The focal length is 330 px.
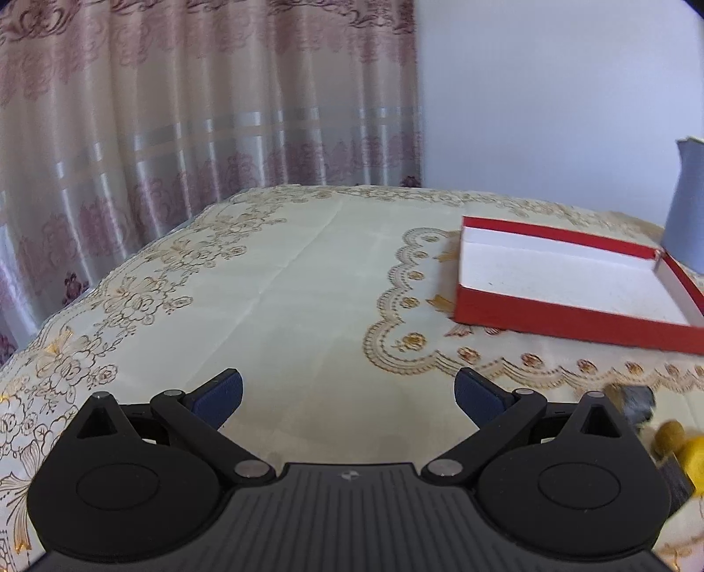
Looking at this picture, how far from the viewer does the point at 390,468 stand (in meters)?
0.06

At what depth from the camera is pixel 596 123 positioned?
0.78 meters

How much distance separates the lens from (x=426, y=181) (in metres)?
1.34

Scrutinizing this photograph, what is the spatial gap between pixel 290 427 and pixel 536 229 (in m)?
0.37

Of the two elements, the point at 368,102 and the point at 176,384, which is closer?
the point at 176,384

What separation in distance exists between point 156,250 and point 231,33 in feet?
2.04

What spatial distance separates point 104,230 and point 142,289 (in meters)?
0.37

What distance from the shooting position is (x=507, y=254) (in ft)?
1.21

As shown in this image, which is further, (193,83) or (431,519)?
(193,83)

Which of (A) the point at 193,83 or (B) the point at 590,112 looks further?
(B) the point at 590,112

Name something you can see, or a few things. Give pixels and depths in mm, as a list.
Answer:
- red tray (568, 313): 221 mm

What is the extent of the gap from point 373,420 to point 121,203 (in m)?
0.68

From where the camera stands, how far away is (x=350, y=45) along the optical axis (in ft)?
2.85

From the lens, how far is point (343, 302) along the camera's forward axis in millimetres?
306

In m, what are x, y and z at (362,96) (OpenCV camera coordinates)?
(0.047, -0.703, 1.032)

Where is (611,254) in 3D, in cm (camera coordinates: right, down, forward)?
(35.1, -5.0, 33.6)

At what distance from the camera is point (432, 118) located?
1.18m

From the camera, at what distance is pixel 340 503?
1.99 inches
